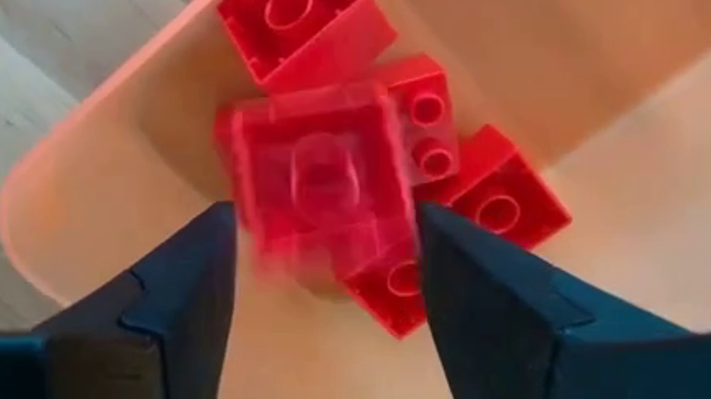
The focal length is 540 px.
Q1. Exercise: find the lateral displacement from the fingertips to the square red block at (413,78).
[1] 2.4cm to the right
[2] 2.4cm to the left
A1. [1]

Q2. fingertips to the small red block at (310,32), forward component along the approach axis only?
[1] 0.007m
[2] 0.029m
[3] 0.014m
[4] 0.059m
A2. [2]

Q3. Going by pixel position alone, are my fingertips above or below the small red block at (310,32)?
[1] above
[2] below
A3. [2]

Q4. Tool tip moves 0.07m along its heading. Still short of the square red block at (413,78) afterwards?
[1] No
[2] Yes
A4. [1]

